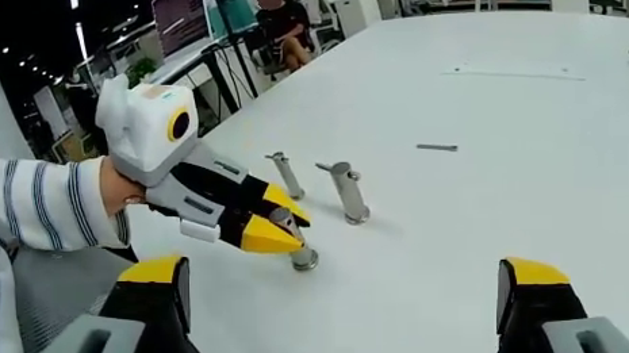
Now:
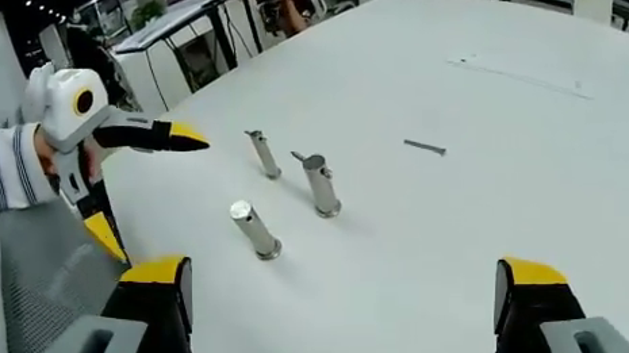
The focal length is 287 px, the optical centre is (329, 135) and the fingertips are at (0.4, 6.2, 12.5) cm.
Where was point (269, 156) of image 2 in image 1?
[292, 177]
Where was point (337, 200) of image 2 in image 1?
[365, 207]
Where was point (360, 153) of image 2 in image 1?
[378, 162]
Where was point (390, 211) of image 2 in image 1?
[416, 208]
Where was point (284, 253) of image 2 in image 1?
[321, 263]
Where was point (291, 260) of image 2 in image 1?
[327, 269]
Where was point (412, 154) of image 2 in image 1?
[426, 155]
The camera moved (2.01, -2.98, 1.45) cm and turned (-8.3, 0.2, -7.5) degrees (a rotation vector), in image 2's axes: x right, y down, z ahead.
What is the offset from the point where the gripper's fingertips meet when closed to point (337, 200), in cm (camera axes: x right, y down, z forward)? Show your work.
Same point in image 1: (365, 207)
Lens distortion: small
With the camera's turn undone = (365, 207) rotated by (8.3, -0.2, 7.5) degrees = (356, 168)
Parallax in y = 168 - 200 = -32 px
Pixels from centre = 168 - 135 = 33 px
Depth = (focal length * move down - pixels from centre * move ahead) / parallax = (287 * (-2.98) - 33 * 1.45) / (-32) = (-855.26 - 47.85) / (-32) = -903.11 / (-32) = 28.2 cm
Right of the camera = (x - centre x) * depth / focal length = (337 - 329) * 28.2 / 287 = 0.8 cm
Down from the camera = (y - centre y) * depth / focal length = (200 - 135) * 28.2 / 287 = 6.4 cm
Offset = (right, down, depth) - fingertips = (0.8, 6.4, 28.2) - (0.4, 6.2, 12.5) = (0.4, 0.2, 15.7) cm
Between the fingers? no
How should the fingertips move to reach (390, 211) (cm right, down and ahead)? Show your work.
Same point in image 1: (416, 208)
Lens distortion: small
With the camera's turn undone = (416, 208) rotated by (8.3, -0.2, 7.5) degrees = (405, 175)
Parallax in y = 175 - 211 = -36 px
Pixels from centre = 175 - 135 = 40 px
Depth = (focal length * move down - pixels from centre * move ahead) / parallax = (287 * (-2.98) - 40 * 1.45) / (-36) = (-855.26 - 58) / (-36) = -913.26 / (-36) = 25.4 cm
Right of the camera ≈ 5.6 cm
Down from the camera ≈ 7.0 cm
Offset = (right, down, depth) - fingertips = (5.6, 7.0, 25.4) - (0.4, 6.2, 12.5) = (5.2, 0.8, 12.9) cm
Between the fingers? no
